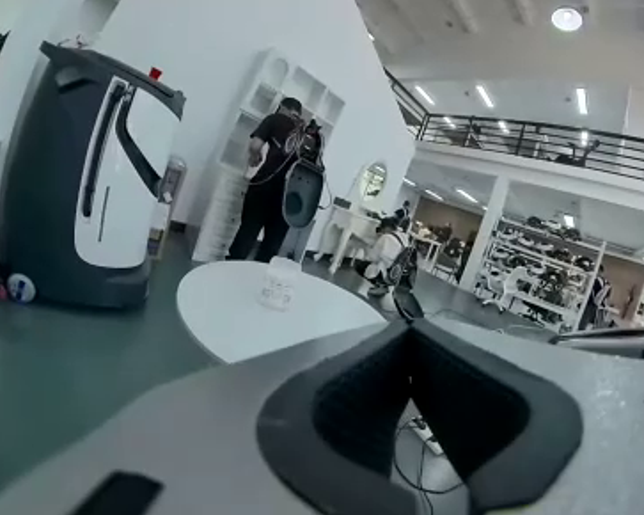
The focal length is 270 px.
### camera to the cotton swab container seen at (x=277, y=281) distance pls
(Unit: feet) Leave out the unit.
2.0

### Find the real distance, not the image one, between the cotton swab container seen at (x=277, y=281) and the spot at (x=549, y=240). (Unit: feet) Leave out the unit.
17.2

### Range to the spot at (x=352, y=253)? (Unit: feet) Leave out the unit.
12.7

